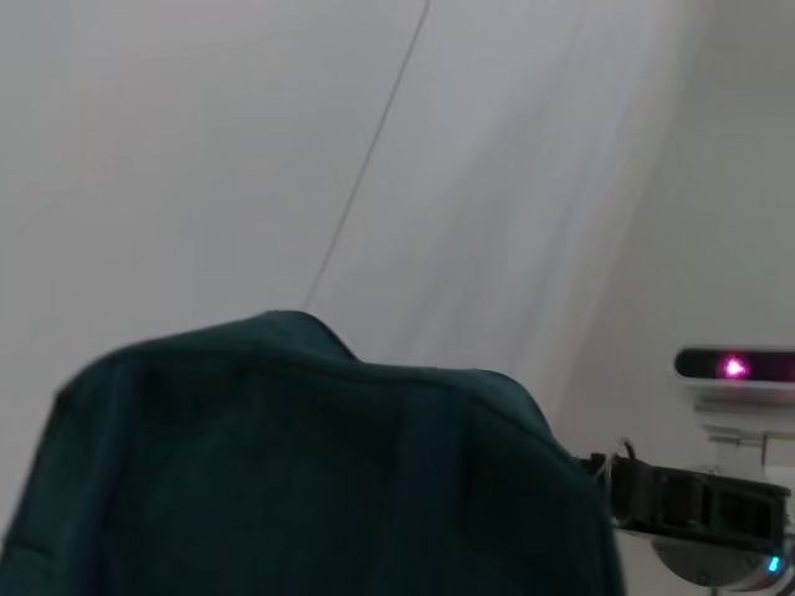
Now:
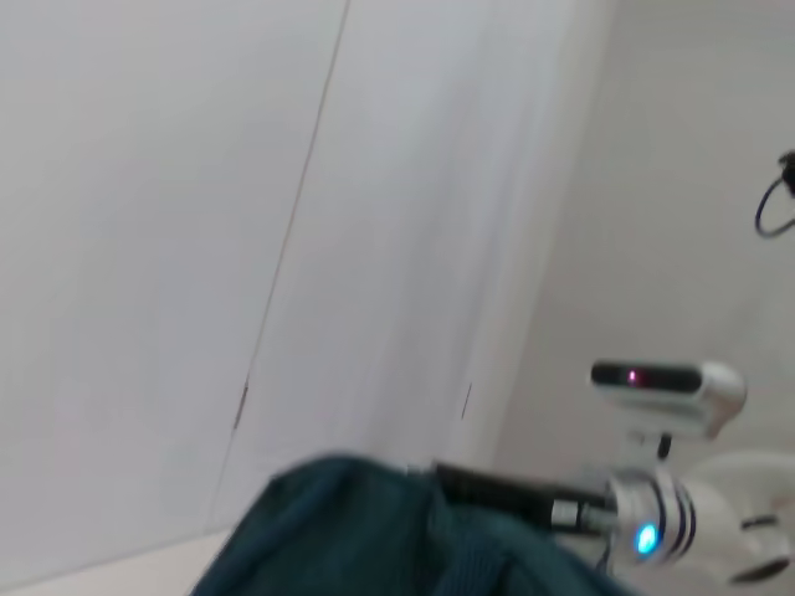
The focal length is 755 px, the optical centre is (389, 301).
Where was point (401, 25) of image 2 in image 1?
[478, 30]
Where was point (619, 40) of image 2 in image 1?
[694, 89]
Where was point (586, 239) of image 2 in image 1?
[644, 286]
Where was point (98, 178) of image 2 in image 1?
[159, 127]
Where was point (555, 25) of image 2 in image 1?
[632, 61]
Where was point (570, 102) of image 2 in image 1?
[640, 143]
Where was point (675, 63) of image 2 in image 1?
[751, 117]
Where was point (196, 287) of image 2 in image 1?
[244, 260]
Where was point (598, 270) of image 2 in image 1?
[653, 318]
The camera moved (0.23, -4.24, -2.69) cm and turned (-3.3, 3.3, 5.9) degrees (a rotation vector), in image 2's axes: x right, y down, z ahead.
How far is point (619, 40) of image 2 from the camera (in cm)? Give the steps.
Same point in image 1: (694, 89)
Lens distortion: small
Without the rotation = (694, 89) rotated by (3.3, -3.3, -5.9) degrees = (624, 18)
Shift in y = 18 - 40 = -22 px
Pixels from centre = 18 - 301 = -283 px
Depth = (focal length * move down - pixels from centre * move ahead) / shift = (755 * (-4.24) - (-283) * (-2.69)) / (-22) = (-3201.2 - 761.27) / (-22) = -3962.47 / (-22) = 180.1 cm
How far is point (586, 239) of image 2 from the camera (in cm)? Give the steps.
Same point in image 1: (644, 286)
Lens distortion: small
Without the rotation = (644, 286) rotated by (3.3, -3.3, -5.9) degrees = (592, 220)
Shift in y = 220 - 239 = -19 px
Pixels from centre = 220 - 301 = -81 px
Depth = (focal length * move down - pixels from centre * move ahead) / shift = (755 * (-4.24) - (-81) * (-2.69)) / (-19) = (-3201.2 - 217.89) / (-19) = -3419.09 / (-19) = 180.0 cm
